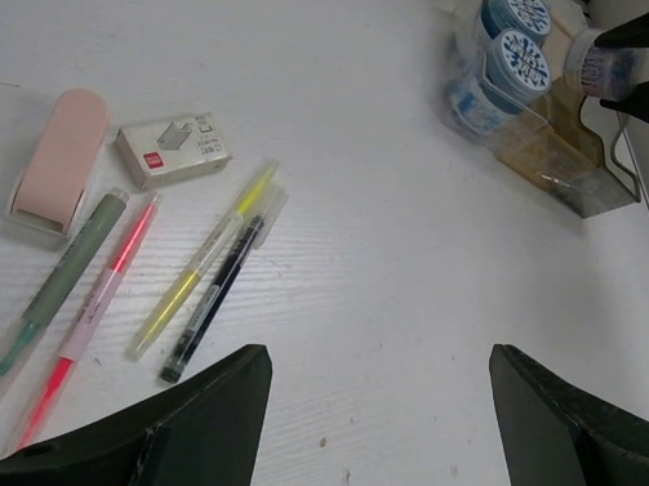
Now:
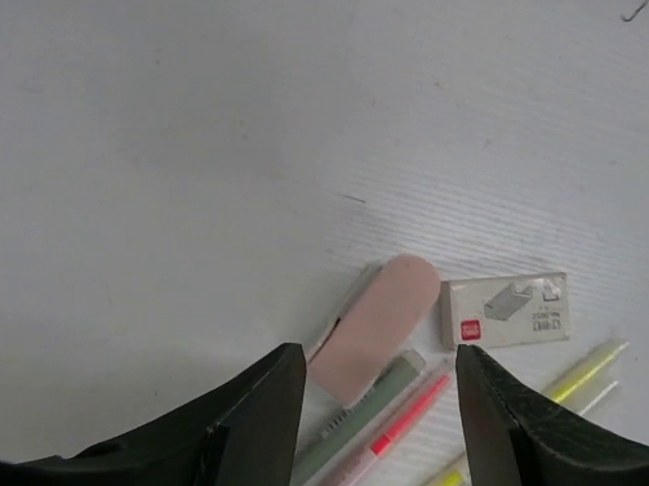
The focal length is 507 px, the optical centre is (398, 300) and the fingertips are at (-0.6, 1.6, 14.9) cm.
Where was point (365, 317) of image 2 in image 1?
[56, 140]
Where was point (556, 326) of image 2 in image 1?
[219, 149]
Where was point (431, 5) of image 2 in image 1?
out of view
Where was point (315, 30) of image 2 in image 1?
out of view
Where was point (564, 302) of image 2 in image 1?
[218, 131]
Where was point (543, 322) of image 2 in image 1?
[208, 147]
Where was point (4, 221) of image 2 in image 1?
out of view
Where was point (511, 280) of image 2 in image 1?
[171, 120]
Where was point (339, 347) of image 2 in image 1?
[42, 168]
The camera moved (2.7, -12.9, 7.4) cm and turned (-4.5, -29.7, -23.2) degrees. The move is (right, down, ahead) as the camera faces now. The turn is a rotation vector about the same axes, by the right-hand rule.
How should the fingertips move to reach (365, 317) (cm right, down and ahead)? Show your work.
In image 1: (56, 140)
Lens distortion: small
Without the rotation = (56, 140) rotated by (4.5, 29.7, 23.2) degrees = (432, 62)
Disparity in y = 62 - 317 = -255 px
Pixels from centre = 62 - 300 = -238 px
Depth = (focal length * move down - pixels from centre * move ahead) / disparity = (507 * (-12.9) - (-238) * 7.4) / (-255) = (-6540.3 - (-1761.2)) / (-255) = -4779.1 / (-255) = 18.7 cm
Right of the camera = (x - centre x) * depth / focal length = (365 - 398) * 18.7 / 507 = -1.2 cm
Down from the camera = (y - centre y) * depth / focal length = (317 - 300) * 18.7 / 507 = 0.6 cm
Offset = (right, down, depth) - fingertips = (-1.2, 0.6, 18.7) - (-0.6, 1.6, 14.9) = (-0.6, -1.0, 3.8) cm
Between the fingers? no
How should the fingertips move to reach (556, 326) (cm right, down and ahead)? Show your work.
In image 1: (219, 149)
Lens distortion: small
Without the rotation = (219, 149) rotated by (4.5, 29.7, 23.2) degrees = (565, 101)
Disparity in y = 101 - 326 = -225 px
Pixels from centre = 101 - 300 = -199 px
Depth = (focal length * move down - pixels from centre * move ahead) / disparity = (507 * (-12.9) - (-199) * 7.4) / (-225) = (-6540.3 - (-1472.6)) / (-225) = -5067.7 / (-225) = 22.5 cm
Right of the camera = (x - centre x) * depth / focal length = (556 - 398) * 22.5 / 507 = 7.0 cm
Down from the camera = (y - centre y) * depth / focal length = (326 - 300) * 22.5 / 507 = 1.2 cm
Offset = (right, down, depth) - fingertips = (7.0, 1.2, 22.5) - (-0.6, 1.6, 14.9) = (7.6, -0.4, 7.6) cm
Between the fingers? no
